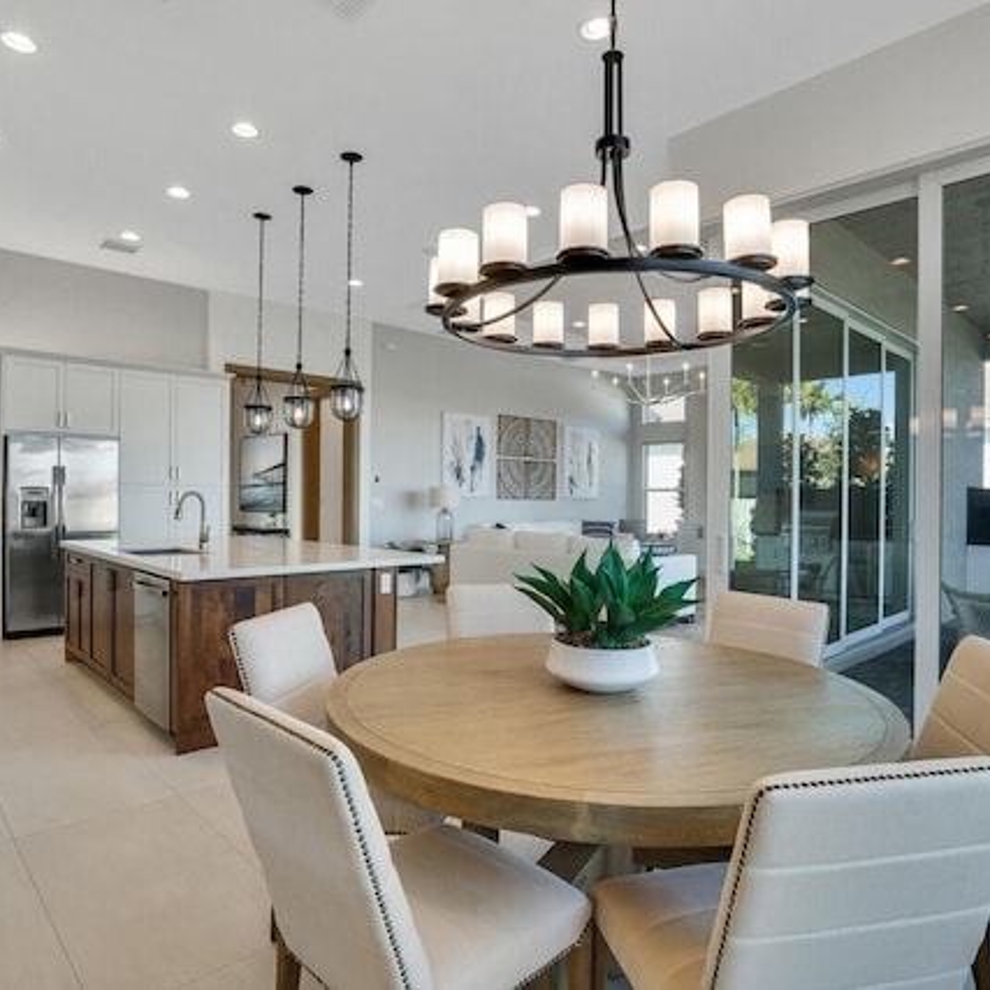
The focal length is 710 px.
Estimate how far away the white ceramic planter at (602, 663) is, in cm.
168.9
